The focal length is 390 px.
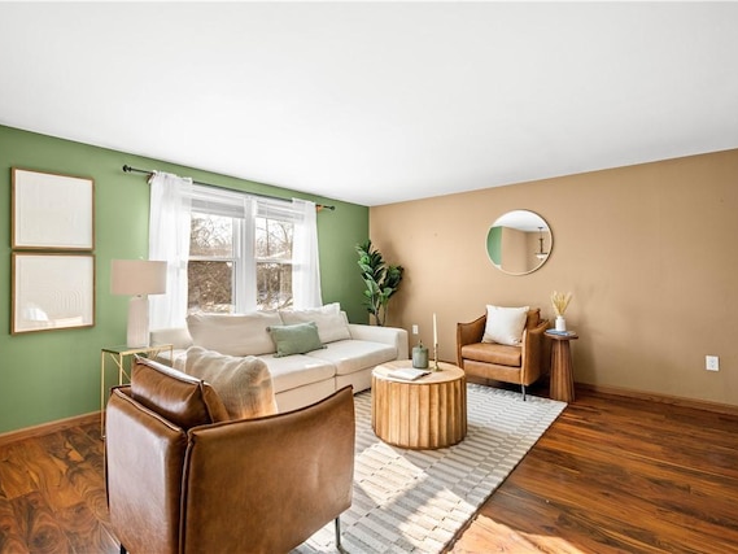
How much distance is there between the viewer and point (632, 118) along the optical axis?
2.65 m

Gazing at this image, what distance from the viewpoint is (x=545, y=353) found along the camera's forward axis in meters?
4.01

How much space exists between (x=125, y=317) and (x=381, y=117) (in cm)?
266

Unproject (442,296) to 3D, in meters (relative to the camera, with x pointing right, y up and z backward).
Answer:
(0.96, -0.25, -5.04)

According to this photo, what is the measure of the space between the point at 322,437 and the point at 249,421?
0.33 m

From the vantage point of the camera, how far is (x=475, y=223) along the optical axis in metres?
4.74

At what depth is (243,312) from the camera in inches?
164

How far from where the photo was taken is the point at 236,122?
8.87 feet

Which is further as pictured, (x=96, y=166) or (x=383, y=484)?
(x=96, y=166)

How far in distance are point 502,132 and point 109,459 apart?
304 cm

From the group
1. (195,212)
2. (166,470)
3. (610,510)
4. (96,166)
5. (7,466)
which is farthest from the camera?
(195,212)

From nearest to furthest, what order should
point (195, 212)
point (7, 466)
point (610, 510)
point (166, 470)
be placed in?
point (166, 470) → point (610, 510) → point (7, 466) → point (195, 212)

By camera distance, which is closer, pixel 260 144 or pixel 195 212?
pixel 260 144

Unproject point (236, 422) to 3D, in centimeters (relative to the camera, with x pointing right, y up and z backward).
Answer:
(-43, -47, -126)

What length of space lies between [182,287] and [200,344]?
694 mm

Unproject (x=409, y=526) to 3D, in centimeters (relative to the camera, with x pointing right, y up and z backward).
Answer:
(19, -116, -182)

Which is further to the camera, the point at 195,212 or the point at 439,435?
the point at 195,212

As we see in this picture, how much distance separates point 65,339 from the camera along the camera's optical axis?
2.98m

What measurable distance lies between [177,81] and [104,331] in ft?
7.02

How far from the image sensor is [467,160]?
3569 mm

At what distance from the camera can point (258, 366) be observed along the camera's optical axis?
5.20 ft

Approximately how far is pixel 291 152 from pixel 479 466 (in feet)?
9.02

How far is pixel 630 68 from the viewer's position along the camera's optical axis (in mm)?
2024
